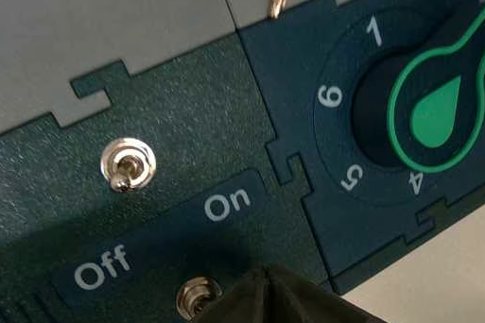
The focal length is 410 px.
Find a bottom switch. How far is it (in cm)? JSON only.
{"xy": [198, 295], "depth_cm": 14.4}
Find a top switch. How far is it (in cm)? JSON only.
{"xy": [127, 163], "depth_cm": 12.8}
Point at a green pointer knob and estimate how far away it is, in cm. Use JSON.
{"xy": [435, 104], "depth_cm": 13.8}
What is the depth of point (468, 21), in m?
0.140
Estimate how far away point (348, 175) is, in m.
0.157
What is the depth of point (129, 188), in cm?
13.0
